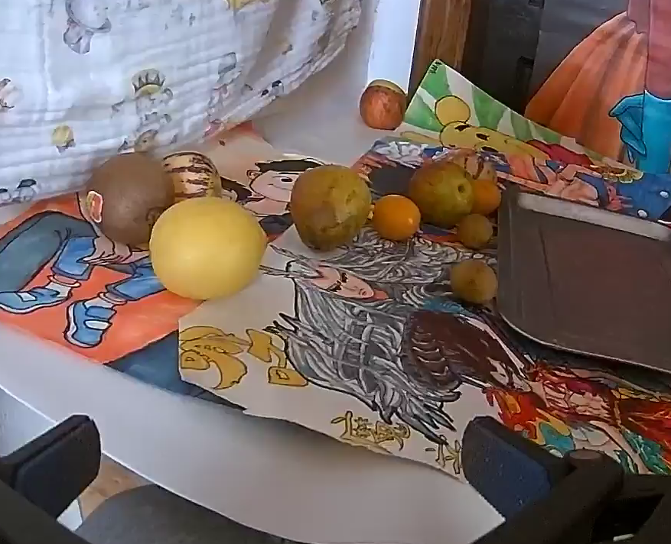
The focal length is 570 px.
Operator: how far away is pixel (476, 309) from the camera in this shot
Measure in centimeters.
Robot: 32.6 cm
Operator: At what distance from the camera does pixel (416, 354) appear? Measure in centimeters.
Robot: 27.1 cm
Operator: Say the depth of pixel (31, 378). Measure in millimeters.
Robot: 219 mm
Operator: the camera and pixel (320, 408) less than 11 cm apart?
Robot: nope
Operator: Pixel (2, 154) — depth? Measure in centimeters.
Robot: 27.4 cm
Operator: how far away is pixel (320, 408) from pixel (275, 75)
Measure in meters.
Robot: 0.417 m
